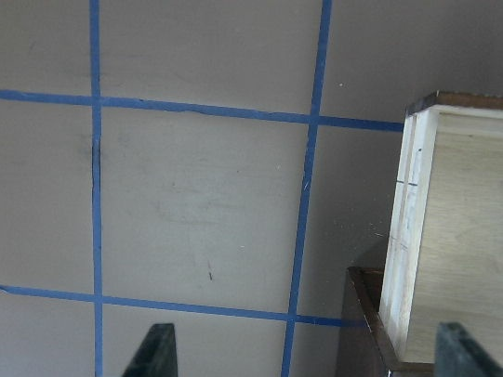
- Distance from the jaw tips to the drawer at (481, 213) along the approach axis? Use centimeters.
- Roughly 22.0cm.
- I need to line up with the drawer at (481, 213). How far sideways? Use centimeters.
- 16.0cm right, roughly.
